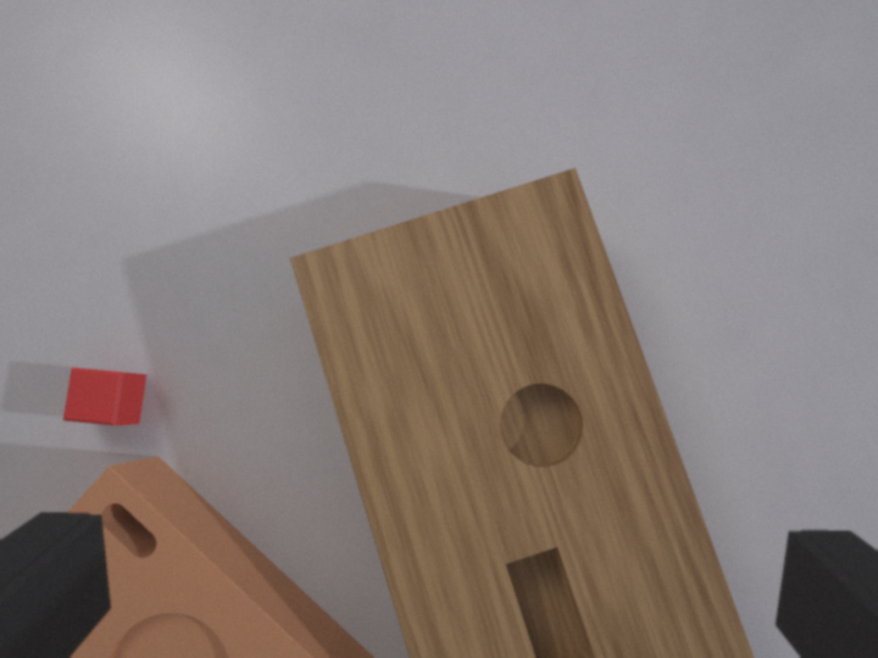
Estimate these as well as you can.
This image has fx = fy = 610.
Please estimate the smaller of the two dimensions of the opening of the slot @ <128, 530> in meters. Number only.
0.01

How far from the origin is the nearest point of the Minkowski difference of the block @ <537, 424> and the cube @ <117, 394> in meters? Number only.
0.09

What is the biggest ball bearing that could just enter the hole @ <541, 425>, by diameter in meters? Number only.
0.03

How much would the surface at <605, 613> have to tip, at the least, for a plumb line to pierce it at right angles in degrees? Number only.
0

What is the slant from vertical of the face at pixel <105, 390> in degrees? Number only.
90

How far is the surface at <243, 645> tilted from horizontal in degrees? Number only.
0

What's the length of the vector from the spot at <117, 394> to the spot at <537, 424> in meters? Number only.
0.18

